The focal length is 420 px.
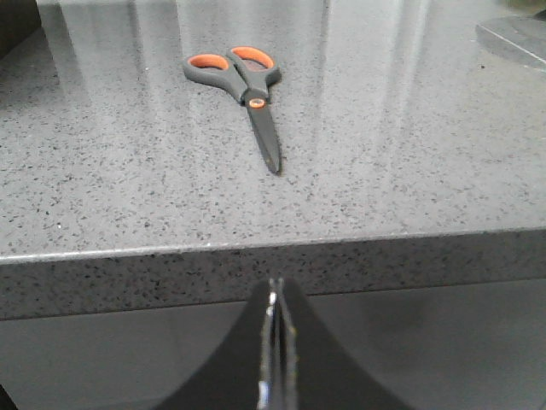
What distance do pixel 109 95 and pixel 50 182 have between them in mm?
118

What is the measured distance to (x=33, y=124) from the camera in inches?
11.28

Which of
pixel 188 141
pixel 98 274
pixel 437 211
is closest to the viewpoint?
pixel 98 274

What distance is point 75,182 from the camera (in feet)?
0.77

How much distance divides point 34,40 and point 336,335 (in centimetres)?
41.4

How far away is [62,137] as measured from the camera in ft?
0.90

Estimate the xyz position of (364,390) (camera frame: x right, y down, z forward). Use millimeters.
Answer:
(14, 30, 65)

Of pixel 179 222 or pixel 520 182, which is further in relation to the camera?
pixel 520 182

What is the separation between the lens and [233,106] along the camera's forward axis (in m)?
0.32

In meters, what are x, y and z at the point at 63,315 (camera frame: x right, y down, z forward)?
(-0.105, 0.059, 0.209)

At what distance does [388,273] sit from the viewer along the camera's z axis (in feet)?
0.71

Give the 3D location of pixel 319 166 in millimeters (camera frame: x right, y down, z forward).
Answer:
(26, -18, 251)

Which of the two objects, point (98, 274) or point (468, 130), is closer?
point (98, 274)

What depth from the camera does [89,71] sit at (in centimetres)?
36.6

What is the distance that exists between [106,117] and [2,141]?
0.213 ft

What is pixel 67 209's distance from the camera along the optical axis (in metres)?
0.21

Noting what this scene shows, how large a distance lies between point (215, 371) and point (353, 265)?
147mm

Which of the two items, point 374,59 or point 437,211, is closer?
point 437,211

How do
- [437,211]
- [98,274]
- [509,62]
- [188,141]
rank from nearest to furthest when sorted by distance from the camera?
1. [98,274]
2. [437,211]
3. [188,141]
4. [509,62]

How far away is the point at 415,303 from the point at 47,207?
0.20m

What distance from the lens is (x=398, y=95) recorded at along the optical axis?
0.34 meters

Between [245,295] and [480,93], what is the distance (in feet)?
0.85

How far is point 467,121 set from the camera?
0.30 m
